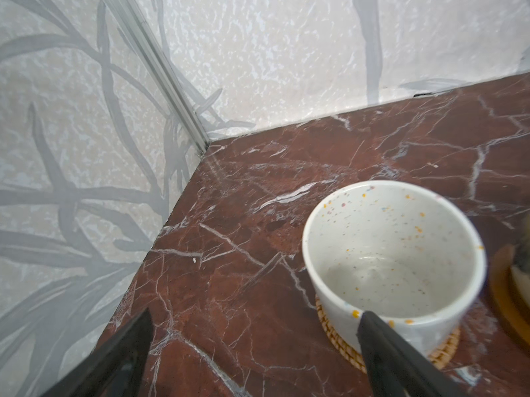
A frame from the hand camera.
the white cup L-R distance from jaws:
right: 0.121 meters
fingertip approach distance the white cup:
0.090 meters
